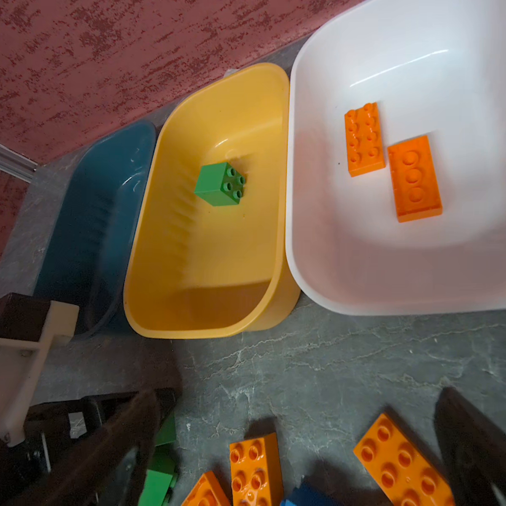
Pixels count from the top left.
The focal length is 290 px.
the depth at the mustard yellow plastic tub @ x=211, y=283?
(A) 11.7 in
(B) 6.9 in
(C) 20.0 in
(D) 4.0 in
A

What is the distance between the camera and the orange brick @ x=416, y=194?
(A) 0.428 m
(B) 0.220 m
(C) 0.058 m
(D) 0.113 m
B

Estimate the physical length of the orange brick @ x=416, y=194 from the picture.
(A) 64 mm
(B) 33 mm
A

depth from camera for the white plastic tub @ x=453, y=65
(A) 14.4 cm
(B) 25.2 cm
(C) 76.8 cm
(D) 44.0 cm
B

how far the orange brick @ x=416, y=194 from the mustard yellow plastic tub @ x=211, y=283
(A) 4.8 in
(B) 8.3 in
B

